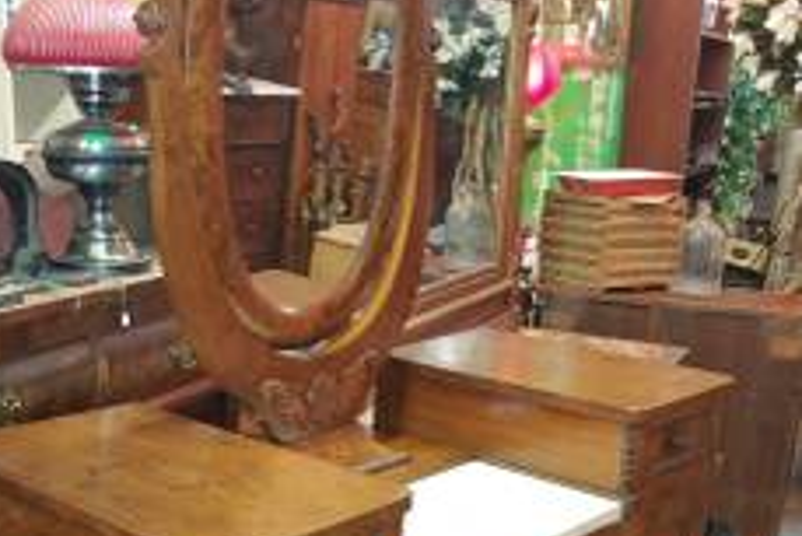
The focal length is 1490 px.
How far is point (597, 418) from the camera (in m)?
2.43
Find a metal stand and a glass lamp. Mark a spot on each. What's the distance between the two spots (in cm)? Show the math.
Metal stand: pixel (99, 169), depth ≈ 268.8 cm
Glass lamp: pixel (99, 96), depth ≈ 268.4 cm
Gap across the image ≈ 13.2 cm
Depth gap = 268.8 - 268.4 = 0.4 cm
Straight-line distance = √(gap across the image² + depth gap²) = √(13.2² + 0.4²) = 13.2 cm
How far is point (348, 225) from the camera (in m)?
2.51
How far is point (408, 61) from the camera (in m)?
2.46
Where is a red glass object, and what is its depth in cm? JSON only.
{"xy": [78, 22], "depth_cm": 256.5}
